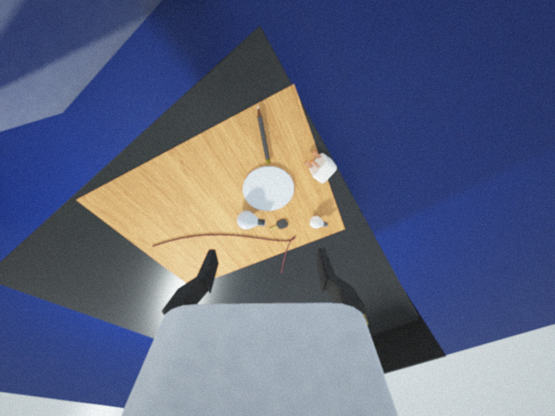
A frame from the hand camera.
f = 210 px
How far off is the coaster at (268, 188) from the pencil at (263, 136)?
Roughly 101 millimetres
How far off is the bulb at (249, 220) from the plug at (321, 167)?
Roughly 171 millimetres
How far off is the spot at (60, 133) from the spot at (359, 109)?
Roughly 1362 millimetres
